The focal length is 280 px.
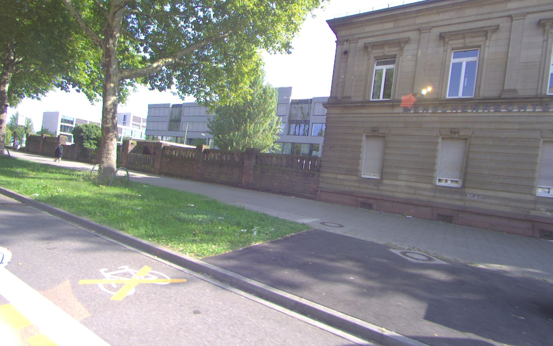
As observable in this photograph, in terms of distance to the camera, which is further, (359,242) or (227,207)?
(227,207)

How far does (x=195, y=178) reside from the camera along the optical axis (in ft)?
68.5

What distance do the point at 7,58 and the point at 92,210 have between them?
67.6 feet

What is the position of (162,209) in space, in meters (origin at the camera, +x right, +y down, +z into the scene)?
(-3.11, 0.74, 7.63)

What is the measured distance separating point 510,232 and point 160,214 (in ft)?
42.8

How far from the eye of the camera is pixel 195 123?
231 ft

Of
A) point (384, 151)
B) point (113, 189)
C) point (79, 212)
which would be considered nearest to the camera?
point (79, 212)

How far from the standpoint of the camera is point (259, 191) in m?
17.8

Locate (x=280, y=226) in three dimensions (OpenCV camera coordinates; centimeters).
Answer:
(8, 115, 738)

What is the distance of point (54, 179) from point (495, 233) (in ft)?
57.4

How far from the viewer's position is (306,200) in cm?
1522

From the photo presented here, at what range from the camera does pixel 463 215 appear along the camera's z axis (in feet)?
40.2

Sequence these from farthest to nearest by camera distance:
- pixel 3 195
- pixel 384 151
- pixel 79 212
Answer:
1. pixel 384 151
2. pixel 3 195
3. pixel 79 212

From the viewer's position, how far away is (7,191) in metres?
8.01

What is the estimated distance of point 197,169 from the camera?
20866mm

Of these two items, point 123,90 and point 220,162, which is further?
point 123,90

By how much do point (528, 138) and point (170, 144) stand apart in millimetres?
24830

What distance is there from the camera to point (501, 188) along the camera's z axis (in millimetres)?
11641

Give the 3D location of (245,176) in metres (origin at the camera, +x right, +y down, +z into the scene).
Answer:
(-2.10, -0.26, 18.48)

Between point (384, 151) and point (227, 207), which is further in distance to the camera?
point (384, 151)

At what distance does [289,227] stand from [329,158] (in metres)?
8.90

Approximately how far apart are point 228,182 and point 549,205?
16.1 metres

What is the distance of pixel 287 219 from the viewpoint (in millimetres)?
9005
